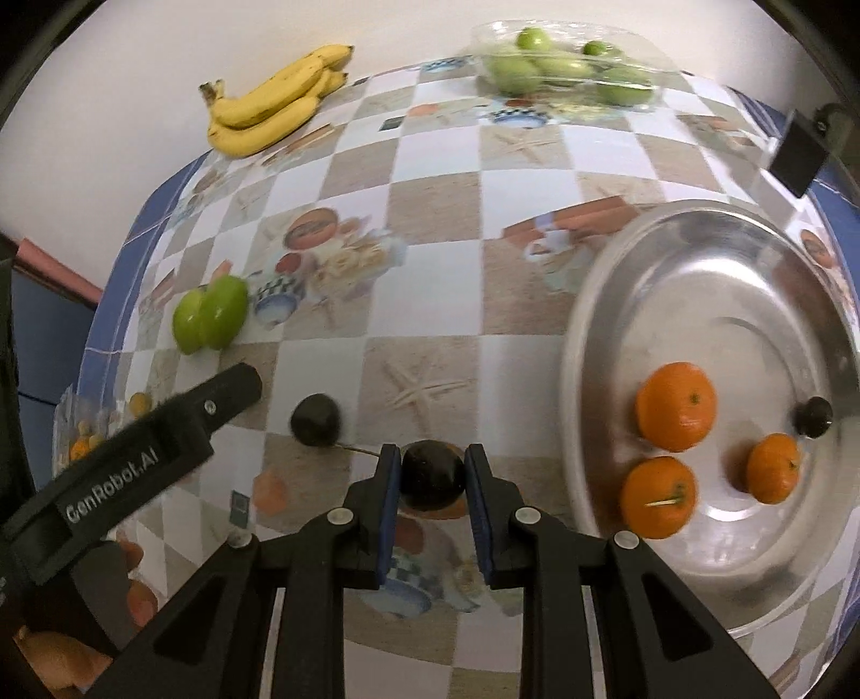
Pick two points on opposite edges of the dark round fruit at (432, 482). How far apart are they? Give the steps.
Real size ≈ 2.6 cm
Opposite edges: (432, 440), (432, 510)
Apparent size = 510 − 440 = 70 px
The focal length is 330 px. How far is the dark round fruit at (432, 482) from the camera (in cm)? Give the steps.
Depth = focal length × real size ÷ apparent size = 330 × 2.6 ÷ 70 = 12.3 cm
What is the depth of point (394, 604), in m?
0.14
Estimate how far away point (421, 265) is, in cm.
19.3
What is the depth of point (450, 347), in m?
0.17
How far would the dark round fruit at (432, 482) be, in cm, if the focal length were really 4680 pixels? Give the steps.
Depth = focal length × real size ÷ apparent size = 4680 × 2.6 ÷ 70 = 173.8 cm
